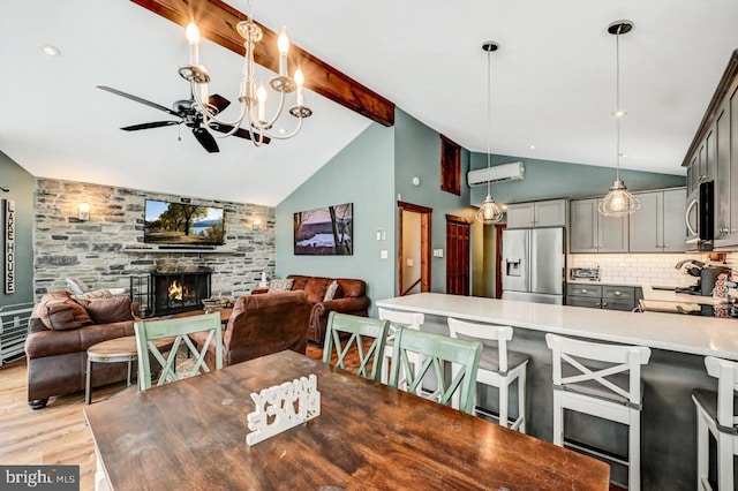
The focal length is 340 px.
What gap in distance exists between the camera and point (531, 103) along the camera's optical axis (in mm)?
3490

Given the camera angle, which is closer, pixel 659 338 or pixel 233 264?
pixel 659 338

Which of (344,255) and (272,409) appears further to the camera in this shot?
(344,255)

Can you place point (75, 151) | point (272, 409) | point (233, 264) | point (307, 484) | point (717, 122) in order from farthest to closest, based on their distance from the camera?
point (233, 264) → point (75, 151) → point (717, 122) → point (272, 409) → point (307, 484)

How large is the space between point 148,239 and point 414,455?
6179 mm

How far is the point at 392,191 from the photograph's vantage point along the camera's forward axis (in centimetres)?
497

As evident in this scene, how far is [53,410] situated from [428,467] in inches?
137

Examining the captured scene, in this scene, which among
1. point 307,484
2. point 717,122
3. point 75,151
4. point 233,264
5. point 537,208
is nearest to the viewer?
point 307,484

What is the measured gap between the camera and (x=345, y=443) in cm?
110

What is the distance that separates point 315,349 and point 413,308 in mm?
2404

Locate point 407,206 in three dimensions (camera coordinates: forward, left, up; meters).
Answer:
(5.22, -0.60, 0.60)

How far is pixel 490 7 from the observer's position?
7.42 ft

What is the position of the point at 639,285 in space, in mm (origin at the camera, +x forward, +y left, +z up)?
(4656, -3717, -547)

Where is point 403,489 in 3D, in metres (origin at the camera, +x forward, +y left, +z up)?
(0.89, -0.09, -0.64)

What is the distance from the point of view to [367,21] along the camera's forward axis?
2797 mm

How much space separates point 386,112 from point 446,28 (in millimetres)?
2237

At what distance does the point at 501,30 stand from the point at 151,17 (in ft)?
9.52

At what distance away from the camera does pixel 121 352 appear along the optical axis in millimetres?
2674

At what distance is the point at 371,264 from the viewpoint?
5.31m

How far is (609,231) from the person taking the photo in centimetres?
502

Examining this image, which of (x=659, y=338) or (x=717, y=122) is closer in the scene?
(x=659, y=338)

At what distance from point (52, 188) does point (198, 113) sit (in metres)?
3.46

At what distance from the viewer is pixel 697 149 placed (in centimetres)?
331
